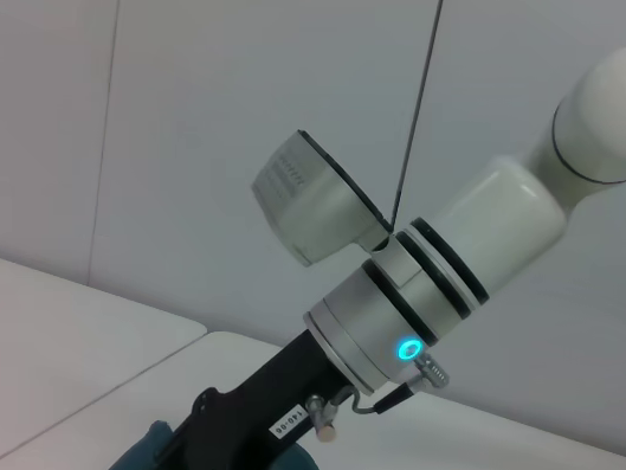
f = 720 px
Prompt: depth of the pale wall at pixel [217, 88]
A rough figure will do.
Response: 87 cm

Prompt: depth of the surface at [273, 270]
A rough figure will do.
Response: 89 cm

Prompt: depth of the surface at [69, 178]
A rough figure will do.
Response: 95 cm

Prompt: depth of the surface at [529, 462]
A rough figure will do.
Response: 71 cm

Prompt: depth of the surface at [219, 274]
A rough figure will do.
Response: 91 cm

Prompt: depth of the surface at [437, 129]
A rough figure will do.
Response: 81 cm

